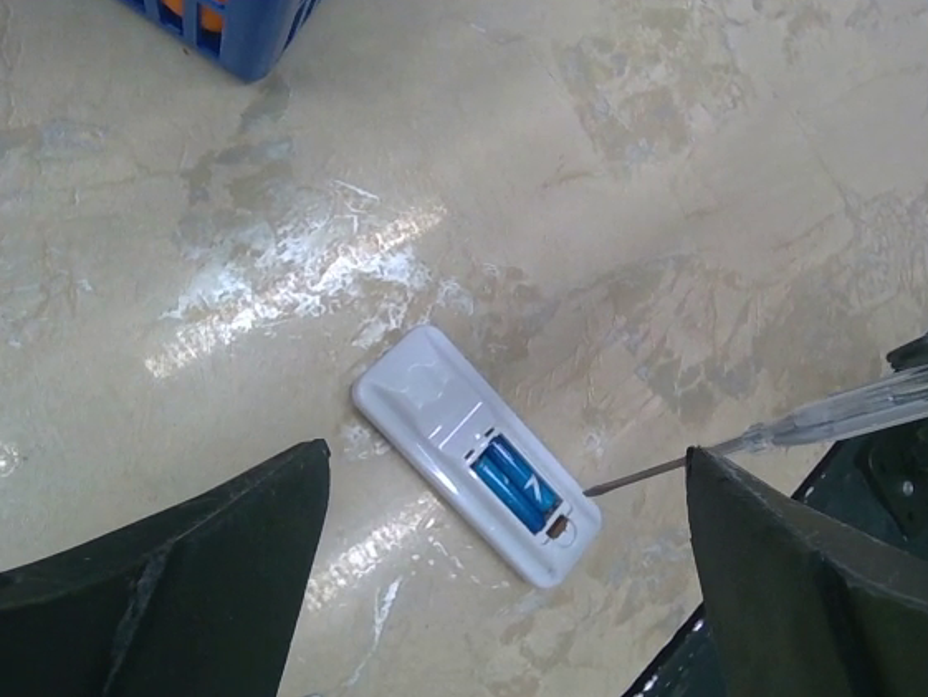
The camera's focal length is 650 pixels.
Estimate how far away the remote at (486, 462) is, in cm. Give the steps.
Actual size ≈ 13.0 cm
Edges: (384, 355), (580, 559)
Size in pixels = sqrt((580 - 384)^2 + (559 - 355)^2) = 283 px
Distance = focal length * actual size / size in pixels = 650 * 13.0 / 283 = 29.9 cm
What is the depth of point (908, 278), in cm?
47.5
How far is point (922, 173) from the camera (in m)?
0.50
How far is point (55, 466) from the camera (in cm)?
22.9
